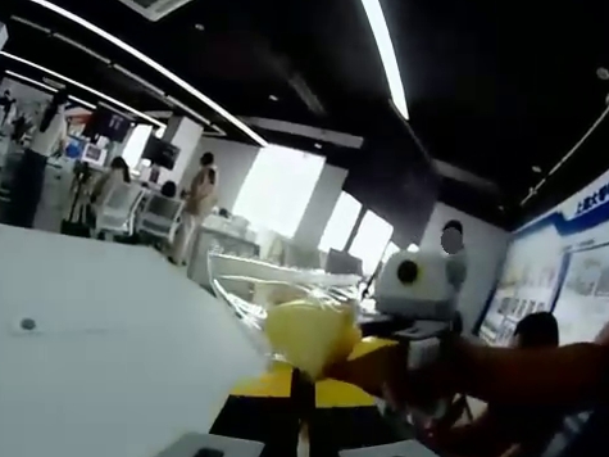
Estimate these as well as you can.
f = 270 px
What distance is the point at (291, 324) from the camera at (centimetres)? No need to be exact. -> 11 cm from the camera.
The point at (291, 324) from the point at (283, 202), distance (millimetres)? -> Looks like 4534 mm.
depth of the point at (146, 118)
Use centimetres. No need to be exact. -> That's 481 cm.
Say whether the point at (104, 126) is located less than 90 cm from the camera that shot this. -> Nope
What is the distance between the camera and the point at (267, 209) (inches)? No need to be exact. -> Maybe 184 in.
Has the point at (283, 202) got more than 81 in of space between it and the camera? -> Yep
